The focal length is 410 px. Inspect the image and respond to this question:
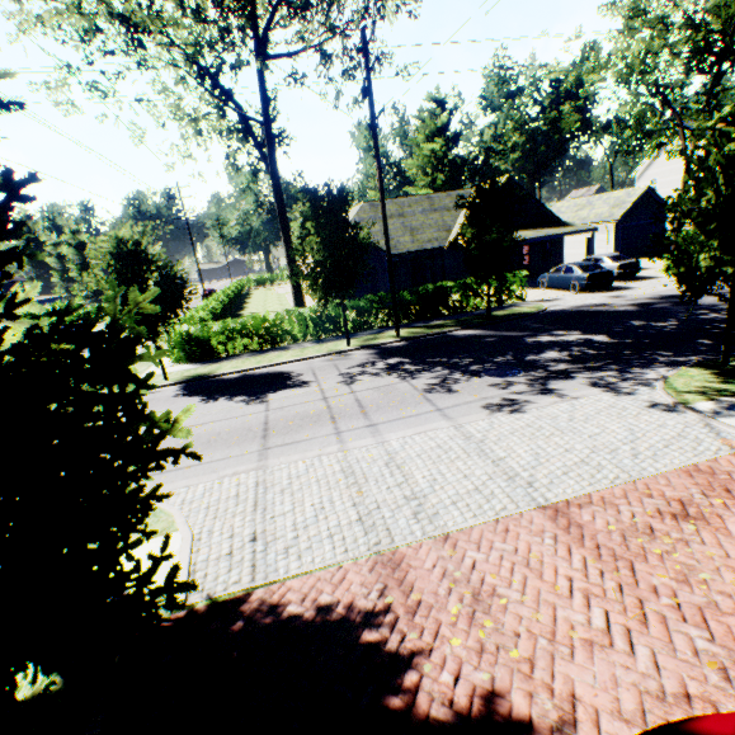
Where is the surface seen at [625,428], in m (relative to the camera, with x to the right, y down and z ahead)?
(5.24, 1.25, 8.42)

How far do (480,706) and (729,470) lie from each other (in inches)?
234

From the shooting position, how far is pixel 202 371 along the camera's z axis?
17.8 meters

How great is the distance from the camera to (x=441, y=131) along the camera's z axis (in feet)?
206

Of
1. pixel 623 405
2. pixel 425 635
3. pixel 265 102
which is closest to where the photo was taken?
pixel 425 635

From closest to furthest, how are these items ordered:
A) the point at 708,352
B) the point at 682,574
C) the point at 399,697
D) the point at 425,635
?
1. the point at 399,697
2. the point at 425,635
3. the point at 682,574
4. the point at 708,352

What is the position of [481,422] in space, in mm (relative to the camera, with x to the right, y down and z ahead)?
(2662, 1287, 9605)

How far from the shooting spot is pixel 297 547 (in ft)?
20.7

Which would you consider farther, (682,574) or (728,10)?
(728,10)

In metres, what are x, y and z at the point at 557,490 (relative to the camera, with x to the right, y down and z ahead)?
(3.17, 2.07, 6.87)

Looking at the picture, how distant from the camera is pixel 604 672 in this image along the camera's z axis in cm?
368

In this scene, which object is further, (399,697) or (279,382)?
(279,382)

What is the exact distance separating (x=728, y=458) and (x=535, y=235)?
2504 centimetres

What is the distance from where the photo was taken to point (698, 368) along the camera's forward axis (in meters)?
10.8

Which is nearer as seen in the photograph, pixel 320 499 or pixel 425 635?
pixel 425 635

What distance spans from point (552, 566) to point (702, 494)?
2927 mm

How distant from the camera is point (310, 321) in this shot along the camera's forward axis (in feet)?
70.2

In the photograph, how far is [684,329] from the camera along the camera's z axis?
1452cm

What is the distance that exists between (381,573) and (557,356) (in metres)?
10.5

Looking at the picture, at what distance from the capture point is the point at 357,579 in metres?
5.49

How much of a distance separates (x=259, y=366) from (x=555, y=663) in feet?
49.7

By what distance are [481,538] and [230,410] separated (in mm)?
9130

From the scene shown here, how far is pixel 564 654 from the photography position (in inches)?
154
